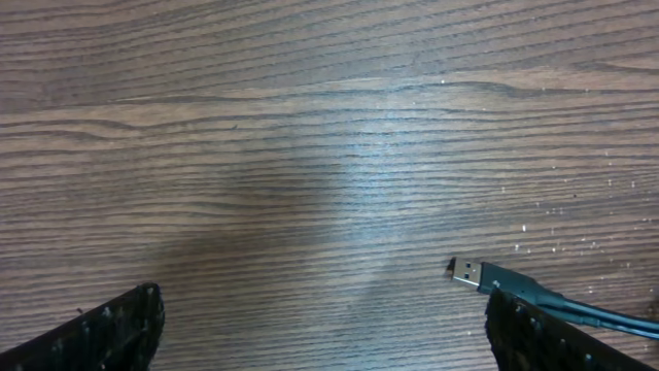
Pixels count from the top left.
How far is the point at x=427, y=257 from where the picture was taken? Roughly is fine.
around 17 centimeters
How far into the scene is the point at x=527, y=297, counting from the camera? Roughly is fine.
around 16 centimeters
i need the depth for the point at x=238, y=95
Roughly is fine.
around 17 centimeters
I'm trying to tell which is farther from the camera, the point at x=131, y=340 or the point at x=290, y=304.
the point at x=290, y=304
the camera and the point at x=518, y=232 less than 40 centimeters apart? Write 1 for yes and 0 for no.
1
